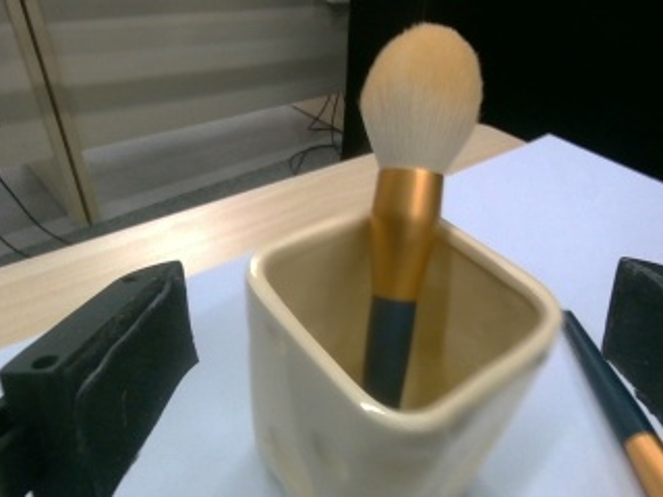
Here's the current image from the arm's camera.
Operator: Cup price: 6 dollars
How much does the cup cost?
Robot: The cup costs 6 dollars.
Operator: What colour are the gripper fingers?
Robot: The gripper fingers are black.
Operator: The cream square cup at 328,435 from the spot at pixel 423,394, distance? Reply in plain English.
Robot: Measured point to point, the cream square cup at 328,435 and the spot at pixel 423,394 are 10.2 cm apart.
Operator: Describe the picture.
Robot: A makeup brush stands bristles-up in a cream square cup on a table, with a second dark-handled item lying to the right and black gripper fingers at the edges.
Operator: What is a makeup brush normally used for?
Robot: It is used for applying powder or other makeup to the face.
